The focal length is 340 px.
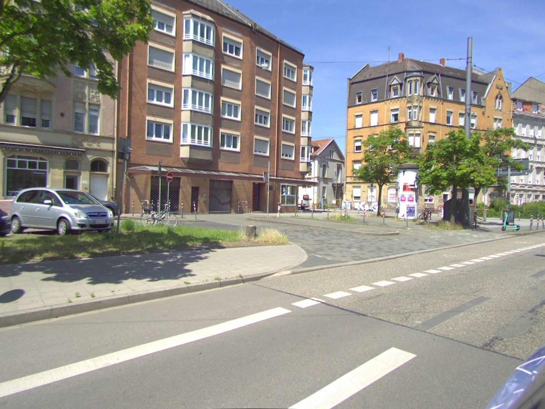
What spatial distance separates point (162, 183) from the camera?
26.1 meters

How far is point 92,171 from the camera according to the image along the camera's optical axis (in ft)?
74.4

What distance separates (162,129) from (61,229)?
16.6 metres

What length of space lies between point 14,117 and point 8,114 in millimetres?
479

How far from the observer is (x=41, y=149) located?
804 inches

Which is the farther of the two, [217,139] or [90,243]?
[217,139]

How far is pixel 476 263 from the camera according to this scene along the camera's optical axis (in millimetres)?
8985

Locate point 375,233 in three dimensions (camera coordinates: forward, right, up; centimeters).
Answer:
(1577, 470, -129)

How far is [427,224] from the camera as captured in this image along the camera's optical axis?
20.8 metres

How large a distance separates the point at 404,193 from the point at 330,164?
32782 mm

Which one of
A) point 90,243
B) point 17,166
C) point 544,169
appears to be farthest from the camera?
point 544,169

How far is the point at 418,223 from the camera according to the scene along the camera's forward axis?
2201cm

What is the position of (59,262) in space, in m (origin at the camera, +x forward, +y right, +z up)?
(6.58, -4.28, -1.11)

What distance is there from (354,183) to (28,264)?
4732cm

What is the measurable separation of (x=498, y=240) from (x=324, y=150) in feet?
136

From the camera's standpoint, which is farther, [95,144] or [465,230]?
[95,144]

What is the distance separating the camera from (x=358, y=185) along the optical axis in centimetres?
5016

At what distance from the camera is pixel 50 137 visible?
20899mm

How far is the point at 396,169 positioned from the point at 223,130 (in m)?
14.8

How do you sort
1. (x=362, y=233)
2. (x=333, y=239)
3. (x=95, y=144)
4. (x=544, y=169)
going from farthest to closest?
(x=544, y=169) > (x=95, y=144) > (x=362, y=233) > (x=333, y=239)

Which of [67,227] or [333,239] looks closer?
[67,227]

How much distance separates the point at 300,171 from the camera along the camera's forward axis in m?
37.0

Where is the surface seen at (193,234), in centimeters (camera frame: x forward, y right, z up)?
(1156, -271, -100)
